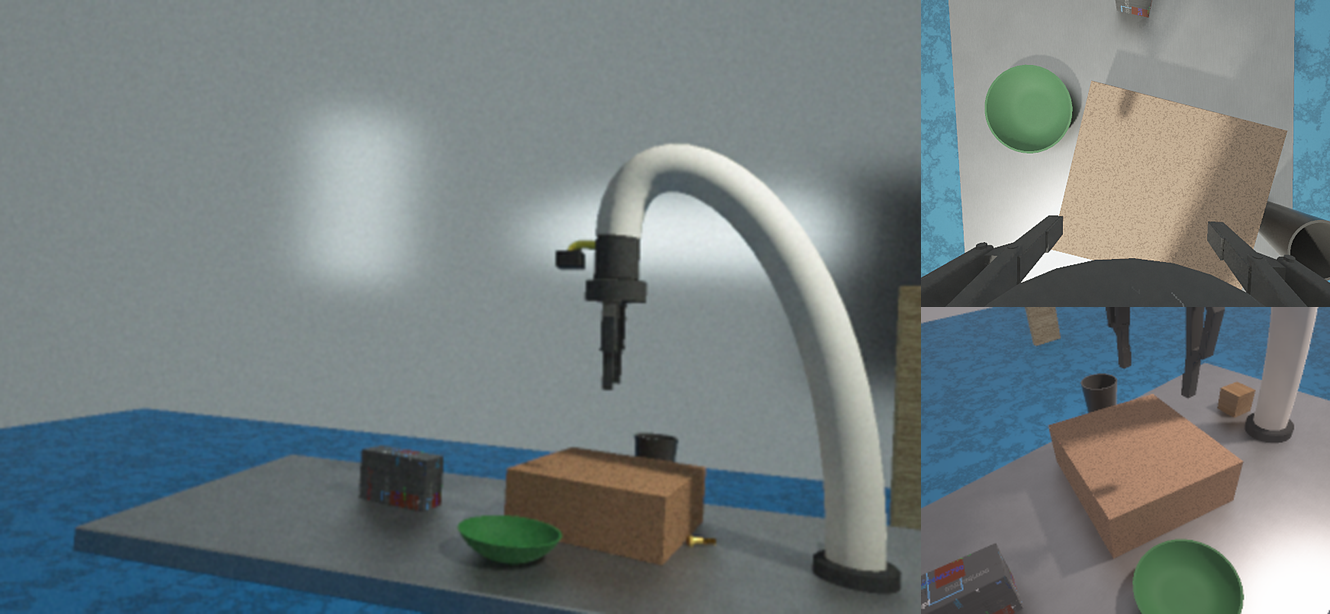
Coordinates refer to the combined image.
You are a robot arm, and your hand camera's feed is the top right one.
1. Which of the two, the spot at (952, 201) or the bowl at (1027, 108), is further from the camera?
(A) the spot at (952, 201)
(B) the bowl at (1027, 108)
(A) the spot at (952, 201)
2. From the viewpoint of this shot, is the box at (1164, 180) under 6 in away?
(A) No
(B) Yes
(A) No
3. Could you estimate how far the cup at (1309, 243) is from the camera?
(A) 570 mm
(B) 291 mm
(B) 291 mm
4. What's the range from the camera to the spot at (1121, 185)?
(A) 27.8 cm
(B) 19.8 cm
(A) 27.8 cm
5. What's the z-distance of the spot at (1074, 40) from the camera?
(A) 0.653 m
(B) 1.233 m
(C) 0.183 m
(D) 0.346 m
(D) 0.346 m
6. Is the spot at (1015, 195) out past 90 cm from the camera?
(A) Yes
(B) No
(B) No
